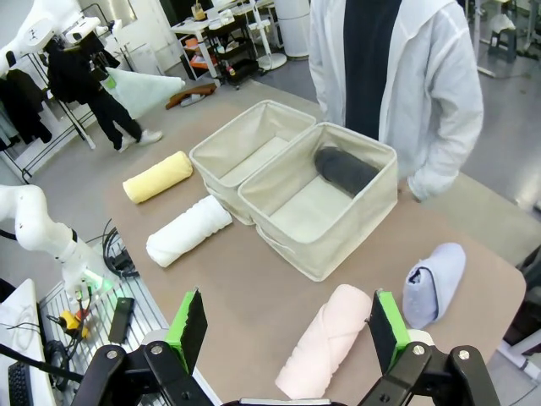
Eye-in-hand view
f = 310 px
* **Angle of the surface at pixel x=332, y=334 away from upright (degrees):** 82
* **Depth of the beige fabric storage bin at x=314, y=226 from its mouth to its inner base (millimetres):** 139
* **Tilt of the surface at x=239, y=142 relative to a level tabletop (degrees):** 86
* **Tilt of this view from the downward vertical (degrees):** 42
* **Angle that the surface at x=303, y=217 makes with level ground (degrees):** 1
